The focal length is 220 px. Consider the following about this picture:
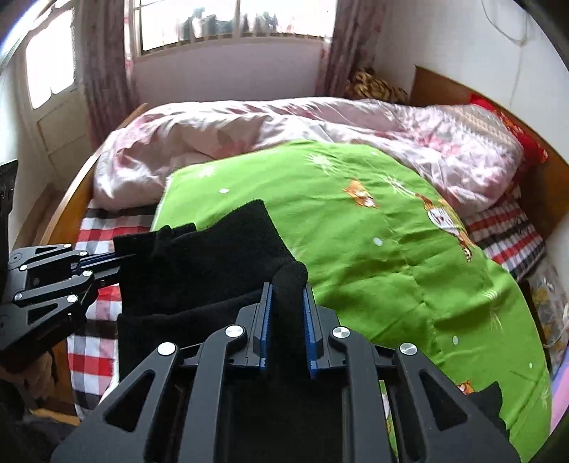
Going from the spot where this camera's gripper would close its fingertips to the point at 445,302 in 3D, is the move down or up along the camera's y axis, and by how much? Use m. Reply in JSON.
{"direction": "down", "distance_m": 0.032}

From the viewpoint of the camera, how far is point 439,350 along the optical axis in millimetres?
149

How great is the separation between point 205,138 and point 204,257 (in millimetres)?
471

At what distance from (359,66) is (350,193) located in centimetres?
191.0

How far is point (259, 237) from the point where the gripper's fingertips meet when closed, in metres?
0.042

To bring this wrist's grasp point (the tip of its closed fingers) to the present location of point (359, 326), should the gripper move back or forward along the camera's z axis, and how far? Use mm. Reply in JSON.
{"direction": "forward", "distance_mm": 36}

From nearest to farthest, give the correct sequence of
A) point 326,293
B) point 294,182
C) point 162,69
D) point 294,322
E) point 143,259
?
1. point 294,322
2. point 143,259
3. point 326,293
4. point 294,182
5. point 162,69

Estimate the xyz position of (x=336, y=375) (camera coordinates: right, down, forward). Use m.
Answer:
(0.018, 0.048, 0.063)

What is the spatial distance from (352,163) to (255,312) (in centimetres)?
29.9

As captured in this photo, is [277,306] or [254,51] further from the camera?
[254,51]

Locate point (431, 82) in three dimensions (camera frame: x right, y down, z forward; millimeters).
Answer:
(1087, -1142, 1050)

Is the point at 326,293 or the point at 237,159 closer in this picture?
the point at 326,293

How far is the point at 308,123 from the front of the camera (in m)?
0.555

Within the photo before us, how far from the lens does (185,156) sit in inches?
20.13

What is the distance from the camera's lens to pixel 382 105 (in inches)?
36.86

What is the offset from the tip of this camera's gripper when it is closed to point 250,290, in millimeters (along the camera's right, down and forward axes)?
(-23, -3, 4)

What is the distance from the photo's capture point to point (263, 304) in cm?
9.7

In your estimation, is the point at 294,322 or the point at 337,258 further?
the point at 337,258

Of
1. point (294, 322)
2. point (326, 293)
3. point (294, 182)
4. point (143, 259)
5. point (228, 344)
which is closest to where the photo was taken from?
point (228, 344)

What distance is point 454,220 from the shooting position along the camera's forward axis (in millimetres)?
253

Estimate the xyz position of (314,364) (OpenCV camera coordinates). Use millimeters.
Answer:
(10, 43, 66)

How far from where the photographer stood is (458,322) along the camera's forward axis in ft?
0.547

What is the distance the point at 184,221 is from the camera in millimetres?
257

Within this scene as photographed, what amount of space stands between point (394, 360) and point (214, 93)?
190.6 cm

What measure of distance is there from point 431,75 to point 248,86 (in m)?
1.457

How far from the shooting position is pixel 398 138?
0.808 metres
